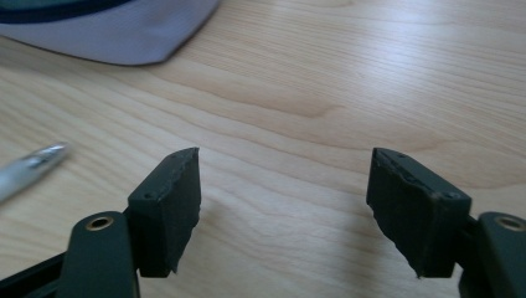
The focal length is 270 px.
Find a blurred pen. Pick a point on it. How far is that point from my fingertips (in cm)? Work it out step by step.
Where the fingertips would meet: at (283, 164), depth: about 11.2 cm
Blurred pen: at (29, 168), depth: about 11.5 cm
Ahead = object depth - fingertip depth = 11.5 - 11.2 = 0.3 cm
Right of the fingertips: about -10.9 cm
Down from the fingertips: about 0.2 cm
Straight-line distance = sqrt(ahead^2 + right^2 + down^2) = sqrt(0.3^2 + (-10.9)^2 + 0.2^2) = 10.9 cm
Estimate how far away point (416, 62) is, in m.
0.153
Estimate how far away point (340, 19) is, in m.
0.178
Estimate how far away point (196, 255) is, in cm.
10.2
